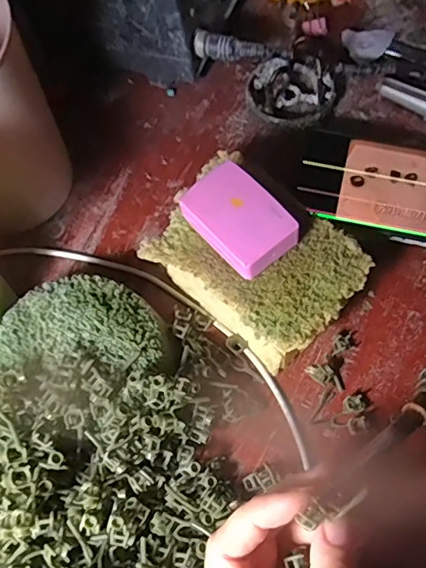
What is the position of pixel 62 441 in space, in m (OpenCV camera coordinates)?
(-0.087, 0.093, 0.279)

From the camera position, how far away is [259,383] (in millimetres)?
322

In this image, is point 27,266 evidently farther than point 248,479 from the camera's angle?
Yes

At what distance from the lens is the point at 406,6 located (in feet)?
1.54

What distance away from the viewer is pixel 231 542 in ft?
0.63

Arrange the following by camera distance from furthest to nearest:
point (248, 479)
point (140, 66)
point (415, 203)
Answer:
point (140, 66) > point (415, 203) > point (248, 479)

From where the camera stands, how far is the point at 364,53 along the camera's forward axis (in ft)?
1.46

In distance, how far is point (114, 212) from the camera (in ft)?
1.31

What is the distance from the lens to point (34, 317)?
1.028 feet

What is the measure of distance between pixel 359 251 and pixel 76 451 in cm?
21.2

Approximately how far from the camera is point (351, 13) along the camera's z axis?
1.543ft

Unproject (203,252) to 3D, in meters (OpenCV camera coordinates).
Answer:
(-0.005, -0.015, 0.326)

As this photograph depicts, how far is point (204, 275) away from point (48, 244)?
0.464 ft

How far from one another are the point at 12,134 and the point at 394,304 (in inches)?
10.48

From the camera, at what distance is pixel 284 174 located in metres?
0.36

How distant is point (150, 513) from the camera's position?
263 millimetres

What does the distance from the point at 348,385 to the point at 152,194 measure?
0.680 feet

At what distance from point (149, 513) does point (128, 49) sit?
348mm

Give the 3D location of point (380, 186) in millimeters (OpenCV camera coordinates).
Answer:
(119, -64, 364)

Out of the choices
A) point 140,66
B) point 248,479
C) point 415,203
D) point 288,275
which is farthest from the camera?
point 140,66

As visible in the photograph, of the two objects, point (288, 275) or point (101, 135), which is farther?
point (101, 135)

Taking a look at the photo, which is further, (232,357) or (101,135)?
(101,135)

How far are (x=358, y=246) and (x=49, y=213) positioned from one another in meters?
0.23
